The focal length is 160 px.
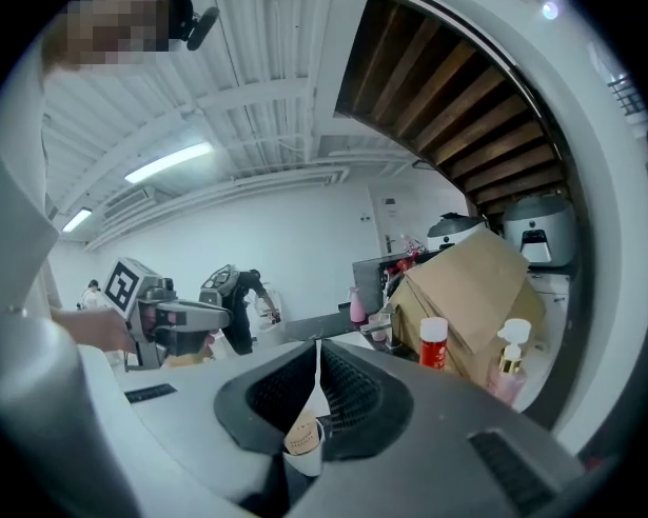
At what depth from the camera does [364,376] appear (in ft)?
0.217

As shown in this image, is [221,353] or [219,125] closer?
[219,125]

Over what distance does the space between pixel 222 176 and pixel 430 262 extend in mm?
2888

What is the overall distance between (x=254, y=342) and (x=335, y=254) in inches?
81.22

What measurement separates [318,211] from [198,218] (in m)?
2.111

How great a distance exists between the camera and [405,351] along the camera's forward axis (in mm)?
506

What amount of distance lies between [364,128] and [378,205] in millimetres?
1492

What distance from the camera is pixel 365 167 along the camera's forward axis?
110.97 inches

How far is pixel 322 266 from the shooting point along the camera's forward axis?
2633 mm

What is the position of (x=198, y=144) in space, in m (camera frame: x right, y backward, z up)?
(-1.218, -1.103, 1.124)

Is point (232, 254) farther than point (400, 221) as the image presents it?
No

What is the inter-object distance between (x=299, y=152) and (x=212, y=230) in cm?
189.4

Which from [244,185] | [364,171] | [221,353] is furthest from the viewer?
[364,171]

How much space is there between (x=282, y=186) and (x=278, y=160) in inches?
17.02

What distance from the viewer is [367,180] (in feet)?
9.270

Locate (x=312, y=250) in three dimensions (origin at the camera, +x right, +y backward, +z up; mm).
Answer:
(-192, -2610, 148)

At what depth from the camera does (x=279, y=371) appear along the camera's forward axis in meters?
0.066

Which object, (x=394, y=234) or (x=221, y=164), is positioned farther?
(x=394, y=234)

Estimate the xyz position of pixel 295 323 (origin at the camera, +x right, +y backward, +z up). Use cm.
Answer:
(-18.0, -95.6, -41.2)

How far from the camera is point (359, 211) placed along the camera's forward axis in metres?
2.779

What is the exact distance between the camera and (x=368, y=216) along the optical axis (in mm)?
2806

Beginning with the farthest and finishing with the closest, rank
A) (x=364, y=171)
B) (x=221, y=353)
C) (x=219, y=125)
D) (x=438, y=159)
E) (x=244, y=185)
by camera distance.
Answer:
(x=364, y=171), (x=244, y=185), (x=221, y=353), (x=438, y=159), (x=219, y=125)

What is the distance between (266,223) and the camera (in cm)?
248.8
